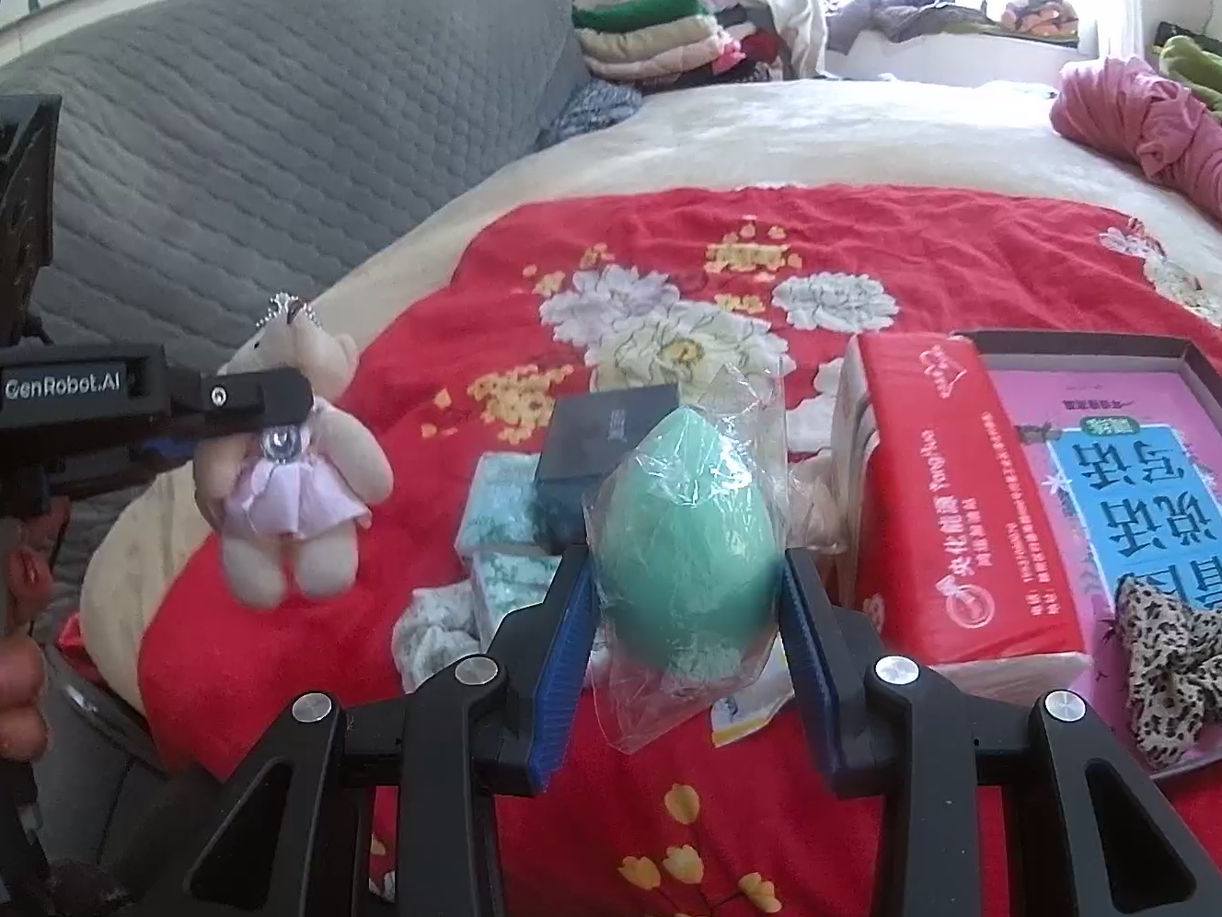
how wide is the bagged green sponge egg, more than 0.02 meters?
yes

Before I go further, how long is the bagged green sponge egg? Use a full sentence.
The length of the bagged green sponge egg is about 0.057 meters.

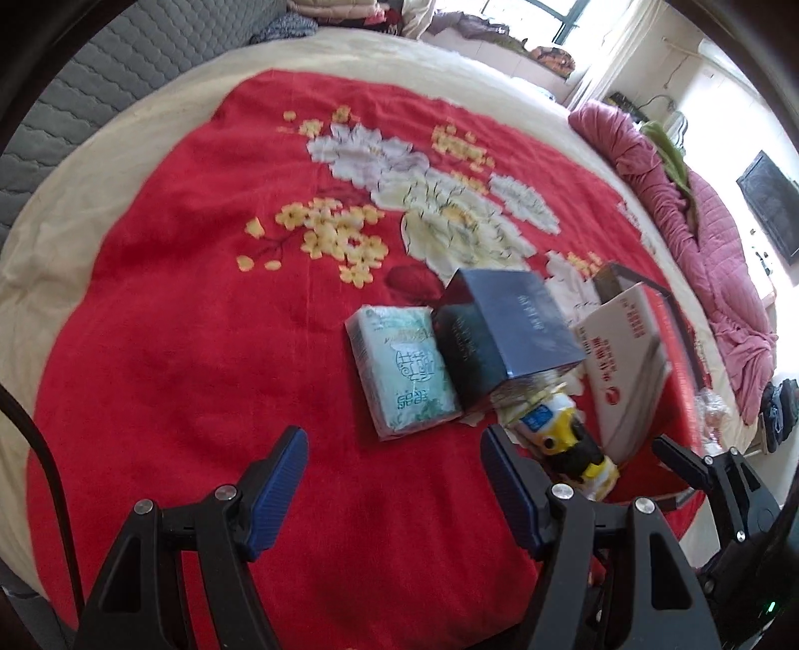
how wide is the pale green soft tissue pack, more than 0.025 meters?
yes

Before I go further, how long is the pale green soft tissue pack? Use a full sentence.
The length of the pale green soft tissue pack is about 0.076 meters.

